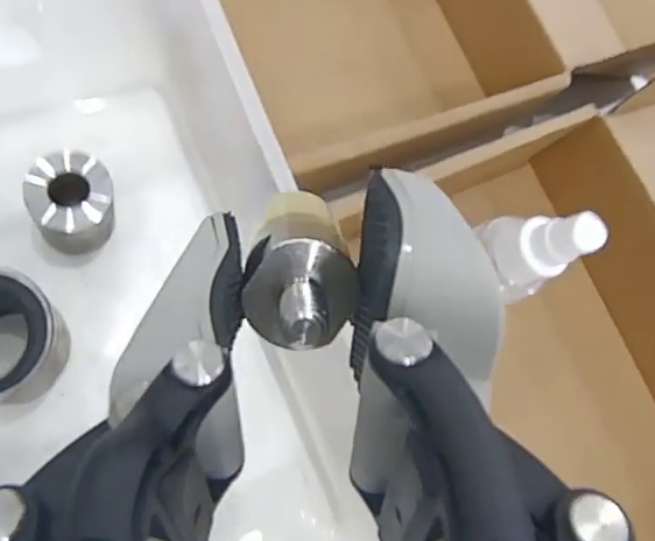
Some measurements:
From where this photo was taken, how far away is the slotted steel sleeve at pixel (65, 198) (centimeters)? Use a full sentence.
Answer: In camera coordinates, the slotted steel sleeve at pixel (65, 198) has a depth of 25.1cm.
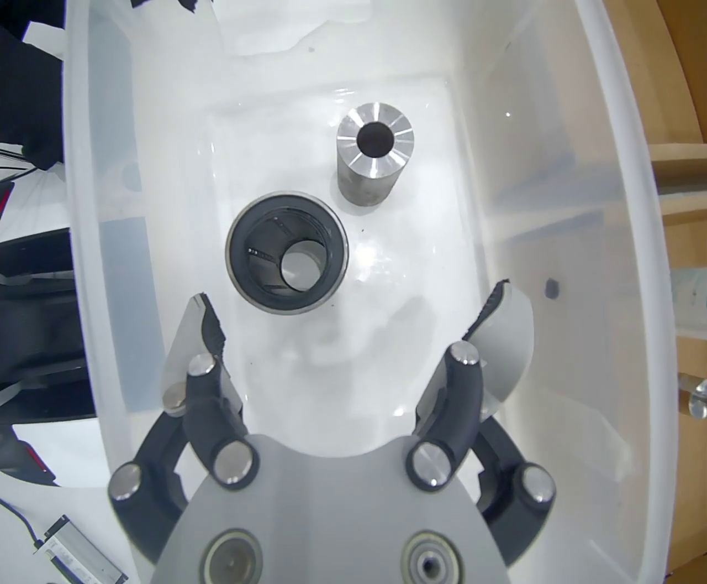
From where this photo was taken, how far away is the steel sleeve at pixel (367, 182) (centimeters)? Use a full sentence.
Answer: In camera coordinates, the steel sleeve at pixel (367, 182) has a depth of 13.4cm.
